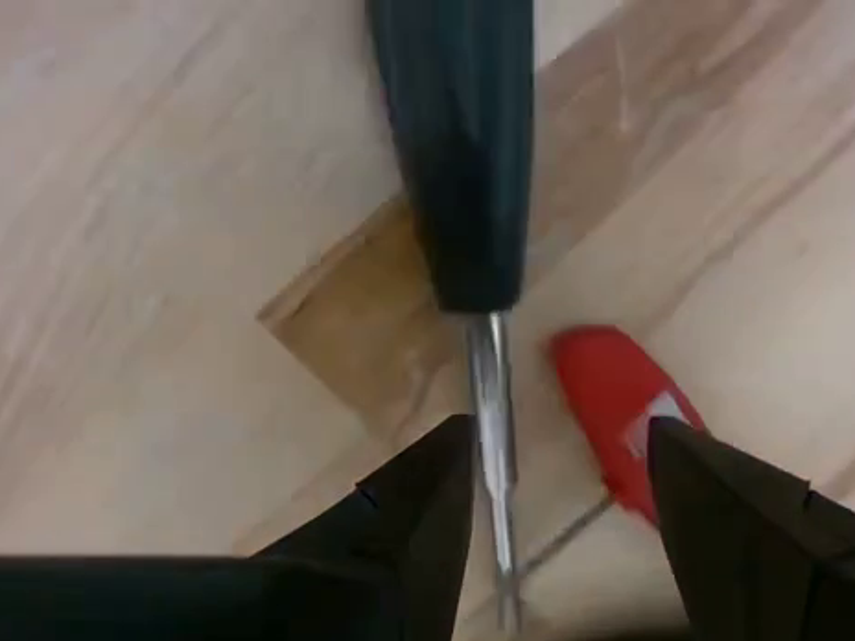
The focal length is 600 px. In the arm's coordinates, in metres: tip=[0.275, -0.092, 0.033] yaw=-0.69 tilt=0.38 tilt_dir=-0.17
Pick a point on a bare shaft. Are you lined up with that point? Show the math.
Bare shaft: at (492, 415)
Where the gripper would land: (505, 403)
Gap right in the image ≈ -0.002 m
Gap up in the image ≈ -0.003 m
Image right, in the arm's axes = (cos(yaw), sin(yaw)) = (cos(-0.69), sin(-0.69)) = (0.771, -0.637)
Image up, in the arm's axes = (-sin(yaw), cos(yaw)) = (0.637, 0.771)
Move = gap right × image right + gap up × image up = -0.002 × (0.771, -0.637) + (-0.003) × (0.637, 0.771) = (-0.003, -0.001) m
Target = tip + move = (0.275, -0.092) + (-0.003, -0.001) = (0.272, -0.093) m
Length of the move = √((-0.003)² + (-0.001)²) = 0.003 m
Lined up (within 0.02 m)? 0.003 < 0.02, so yes
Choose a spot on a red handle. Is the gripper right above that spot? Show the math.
Red handle: at (618, 395)
Where the gripper would land: (505, 403)
Gap right in the image ≈ 0.022 m
Gap up in the image ≈ 0.003 m
Image right, in the arm's axes = (cos(yaw), sin(yaw)) = (cos(-0.69), sin(-0.69)) = (0.771, -0.637)
Image up, in the arm's axes = (-sin(yaw), cos(yaw)) = (0.637, 0.771)
Move = gap right × image right + gap up × image up = 0.022 × (0.771, -0.637) + 0.003 × (0.637, 0.771) = (0.019, -0.012) m
Target = tip + move = (0.275, -0.092) + (0.019, -0.012) = (0.294, -0.104) m
Length of the move = √(0.019² + (-0.012)²) = 0.022 m
Lined up (within 0.02 m)? 0.022 ≥ 0.02, so no
